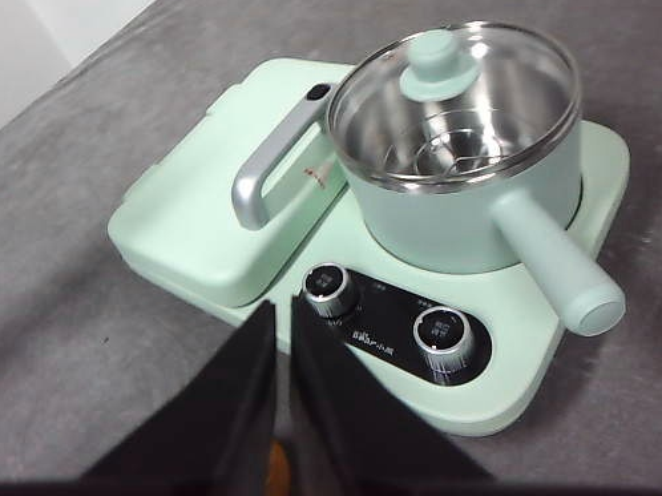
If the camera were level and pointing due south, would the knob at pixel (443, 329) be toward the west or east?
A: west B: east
A
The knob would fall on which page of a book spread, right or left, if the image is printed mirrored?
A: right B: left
B
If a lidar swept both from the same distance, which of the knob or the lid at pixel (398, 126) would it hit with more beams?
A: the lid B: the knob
A
